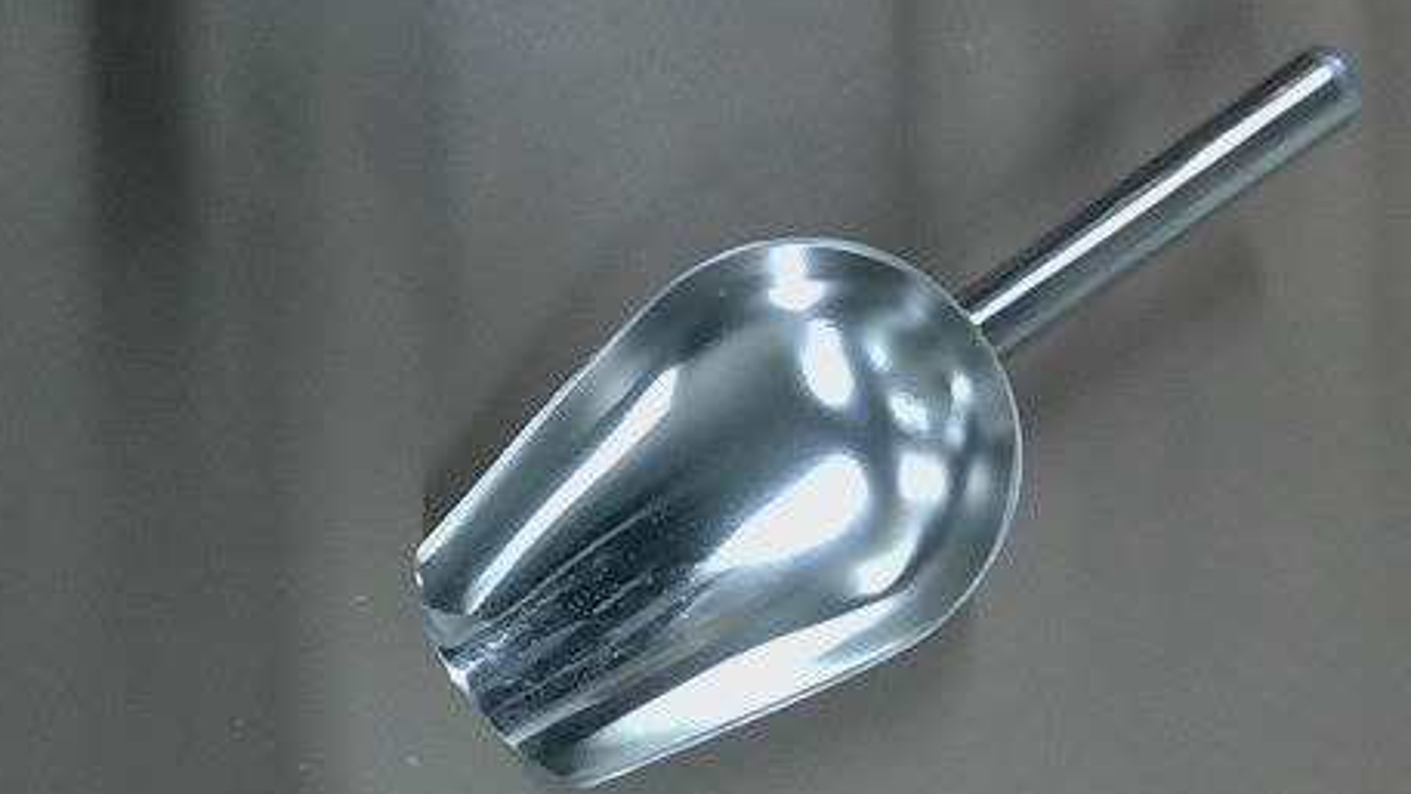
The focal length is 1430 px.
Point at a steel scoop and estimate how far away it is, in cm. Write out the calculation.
Pixel: (714, 511)
Edge pixels: (829, 240), (996, 553)
Size in the image = sqrt((996 - 829)**2 + (553 - 240)**2) = 355 px
Real size ~ 8.0 cm
Depth = focal length * real size / size in the image = 1430 * 8.0 / 355 = 32.2 cm
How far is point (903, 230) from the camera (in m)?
0.362
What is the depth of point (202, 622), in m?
0.359
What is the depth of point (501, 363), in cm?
35.9
